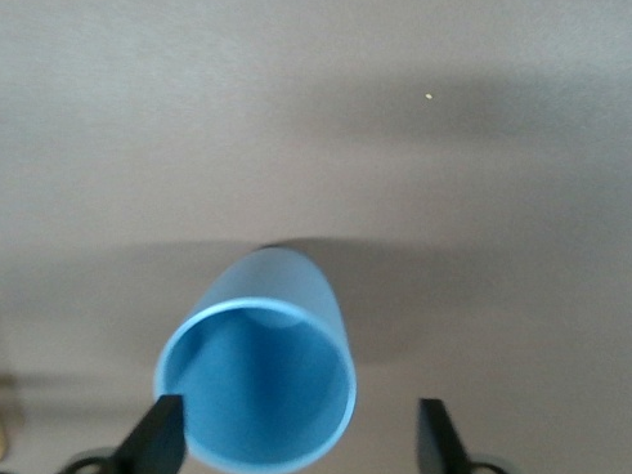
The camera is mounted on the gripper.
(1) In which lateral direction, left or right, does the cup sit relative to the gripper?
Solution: Left
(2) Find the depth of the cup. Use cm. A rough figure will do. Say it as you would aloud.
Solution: Twenty-seven centimetres
